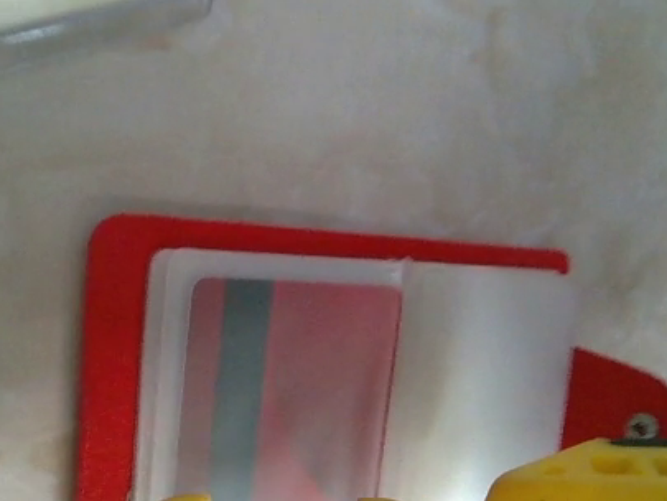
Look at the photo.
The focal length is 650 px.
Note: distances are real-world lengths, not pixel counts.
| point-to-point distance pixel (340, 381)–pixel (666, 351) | 199 millimetres |
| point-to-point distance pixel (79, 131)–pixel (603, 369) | 177 millimetres |
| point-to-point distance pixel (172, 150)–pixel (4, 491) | 68 millimetres |
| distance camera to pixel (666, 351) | 285 millimetres |
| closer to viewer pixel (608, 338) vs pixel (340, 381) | pixel (340, 381) |
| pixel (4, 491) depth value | 105 millimetres |
